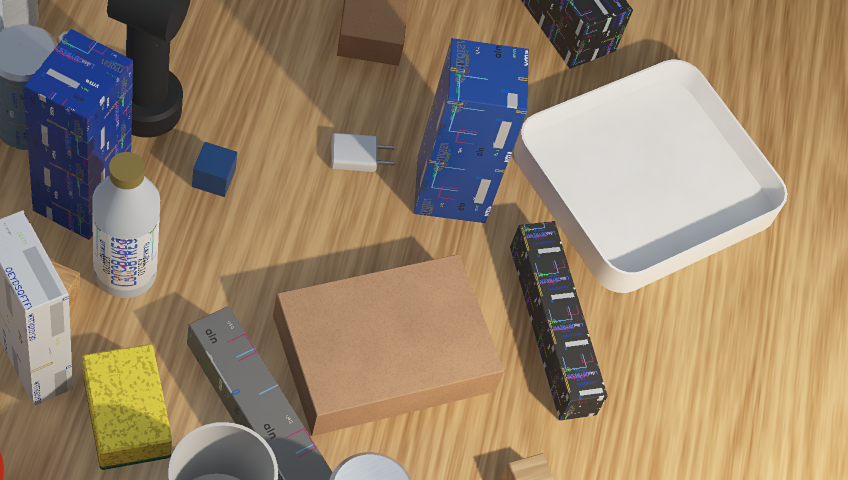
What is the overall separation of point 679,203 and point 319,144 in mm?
375

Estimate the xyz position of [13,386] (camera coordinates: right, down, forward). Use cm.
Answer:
(-37.0, 13.2, 150.0)

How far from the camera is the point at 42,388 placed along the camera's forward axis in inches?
57.97

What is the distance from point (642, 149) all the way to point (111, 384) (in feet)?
2.020

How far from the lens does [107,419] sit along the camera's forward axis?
145.6cm

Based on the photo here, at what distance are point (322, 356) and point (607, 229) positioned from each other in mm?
347

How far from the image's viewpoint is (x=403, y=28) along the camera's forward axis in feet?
5.680

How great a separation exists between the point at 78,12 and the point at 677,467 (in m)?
0.762

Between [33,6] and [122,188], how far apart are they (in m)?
0.336

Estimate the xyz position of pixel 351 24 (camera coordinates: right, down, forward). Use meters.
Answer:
(-0.075, -0.223, 1.723)

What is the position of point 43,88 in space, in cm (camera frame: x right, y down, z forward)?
(-32.5, -13.0, 142.3)

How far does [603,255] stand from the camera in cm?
162.9

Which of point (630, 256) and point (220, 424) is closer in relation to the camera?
point (220, 424)

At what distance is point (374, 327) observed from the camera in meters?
1.538

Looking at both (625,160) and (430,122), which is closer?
(430,122)

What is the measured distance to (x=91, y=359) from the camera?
1.482 meters

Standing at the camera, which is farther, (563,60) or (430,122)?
(563,60)

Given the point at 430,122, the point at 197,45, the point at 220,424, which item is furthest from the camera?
the point at 197,45

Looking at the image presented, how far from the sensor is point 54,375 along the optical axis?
1.464m

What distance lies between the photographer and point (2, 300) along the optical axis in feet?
4.654

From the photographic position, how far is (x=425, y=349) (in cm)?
153.5

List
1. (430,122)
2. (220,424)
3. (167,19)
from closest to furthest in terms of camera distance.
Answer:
(220,424)
(167,19)
(430,122)

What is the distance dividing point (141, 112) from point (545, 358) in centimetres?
46.1
